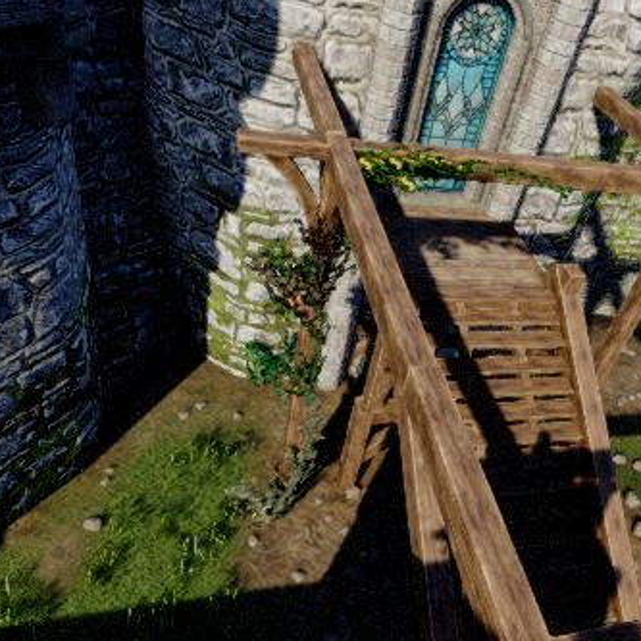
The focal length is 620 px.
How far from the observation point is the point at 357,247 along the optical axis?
20.3ft

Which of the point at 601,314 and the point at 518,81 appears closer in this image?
the point at 518,81

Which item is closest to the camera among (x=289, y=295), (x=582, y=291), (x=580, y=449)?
(x=289, y=295)

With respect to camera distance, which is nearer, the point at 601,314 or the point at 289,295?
the point at 289,295

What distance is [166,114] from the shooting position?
40.4ft

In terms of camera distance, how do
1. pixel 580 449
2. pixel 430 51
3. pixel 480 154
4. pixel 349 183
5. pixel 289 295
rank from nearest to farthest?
pixel 349 183 < pixel 480 154 < pixel 289 295 < pixel 580 449 < pixel 430 51

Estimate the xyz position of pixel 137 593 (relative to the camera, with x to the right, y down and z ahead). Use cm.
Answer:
(-305, 472, 1108)

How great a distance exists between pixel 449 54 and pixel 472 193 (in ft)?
9.17

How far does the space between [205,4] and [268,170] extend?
2.79m

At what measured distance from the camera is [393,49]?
32.1 ft

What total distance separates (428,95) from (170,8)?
182 inches

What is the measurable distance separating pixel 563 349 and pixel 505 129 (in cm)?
446

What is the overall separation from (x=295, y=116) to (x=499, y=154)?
14.0ft

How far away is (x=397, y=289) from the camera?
5406 mm

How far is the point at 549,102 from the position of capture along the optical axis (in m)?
10.7

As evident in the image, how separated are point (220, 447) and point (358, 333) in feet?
12.9

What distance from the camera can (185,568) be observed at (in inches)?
452

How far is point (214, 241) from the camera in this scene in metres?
13.3

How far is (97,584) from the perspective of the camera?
11070 millimetres

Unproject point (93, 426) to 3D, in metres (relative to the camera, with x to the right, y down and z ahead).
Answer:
(-4.30, 2.07, 12.72)

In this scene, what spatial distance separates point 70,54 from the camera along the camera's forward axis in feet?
25.3

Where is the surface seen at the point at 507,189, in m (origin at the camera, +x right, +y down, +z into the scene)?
(3.76, -2.60, 11.87)

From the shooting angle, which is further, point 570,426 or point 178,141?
point 178,141
